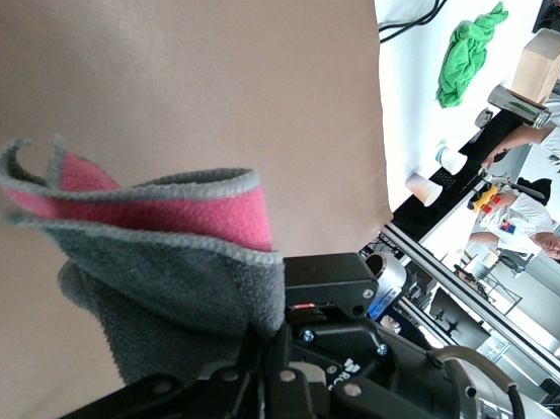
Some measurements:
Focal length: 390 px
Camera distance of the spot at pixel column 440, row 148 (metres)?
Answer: The spot at pixel column 440, row 148 is at a depth of 1.140 m.
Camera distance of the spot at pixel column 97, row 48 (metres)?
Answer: The spot at pixel column 97, row 48 is at a depth of 0.386 m.
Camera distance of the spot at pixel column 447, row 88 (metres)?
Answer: The spot at pixel column 447, row 88 is at a depth of 0.904 m.
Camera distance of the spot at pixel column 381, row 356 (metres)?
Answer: The spot at pixel column 381, row 356 is at a depth of 0.226 m.
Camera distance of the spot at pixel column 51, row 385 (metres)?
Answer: The spot at pixel column 51, row 385 is at a depth of 0.615 m.
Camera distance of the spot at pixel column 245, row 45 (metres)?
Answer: The spot at pixel column 245, row 45 is at a depth of 0.493 m.
